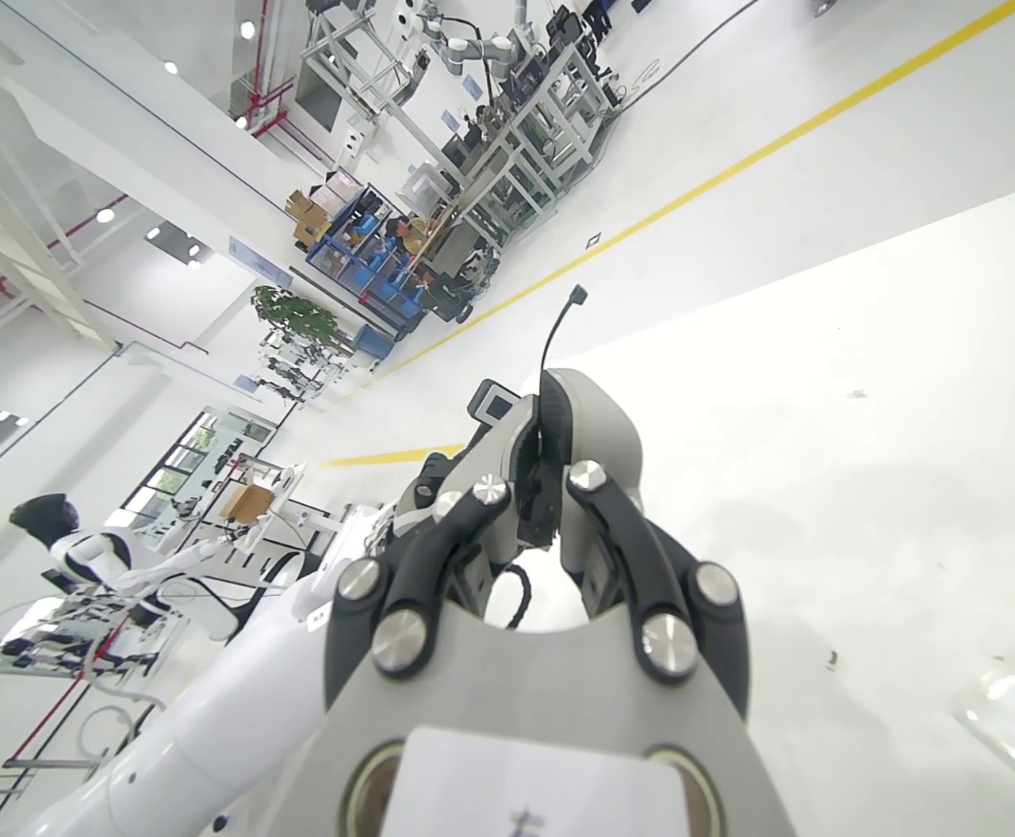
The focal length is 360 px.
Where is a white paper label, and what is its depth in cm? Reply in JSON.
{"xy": [460, 783], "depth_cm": 4.6}
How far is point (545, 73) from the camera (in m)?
3.292
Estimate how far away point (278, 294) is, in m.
4.937
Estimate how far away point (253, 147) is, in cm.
432.5
